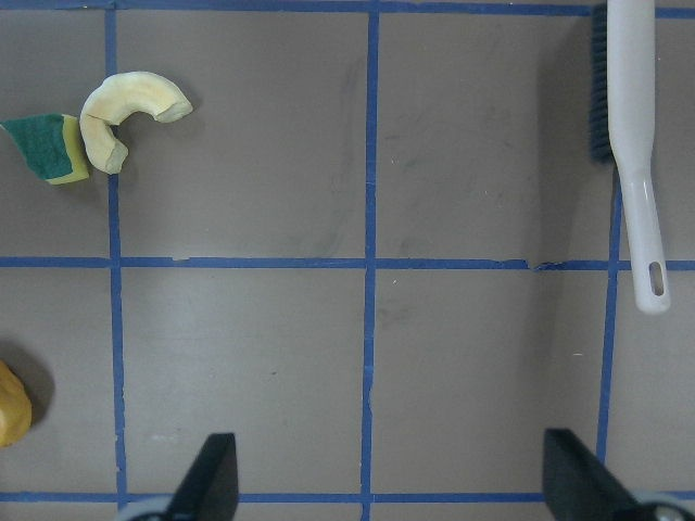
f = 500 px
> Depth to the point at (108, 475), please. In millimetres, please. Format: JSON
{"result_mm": 507}
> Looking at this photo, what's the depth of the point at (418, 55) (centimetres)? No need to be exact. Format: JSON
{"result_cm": 47}
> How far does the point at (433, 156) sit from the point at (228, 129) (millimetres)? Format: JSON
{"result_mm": 197}
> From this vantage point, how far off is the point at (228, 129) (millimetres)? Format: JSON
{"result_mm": 476}
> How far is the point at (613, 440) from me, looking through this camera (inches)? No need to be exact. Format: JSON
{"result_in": 20}
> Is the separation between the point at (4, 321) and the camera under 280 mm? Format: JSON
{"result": false}
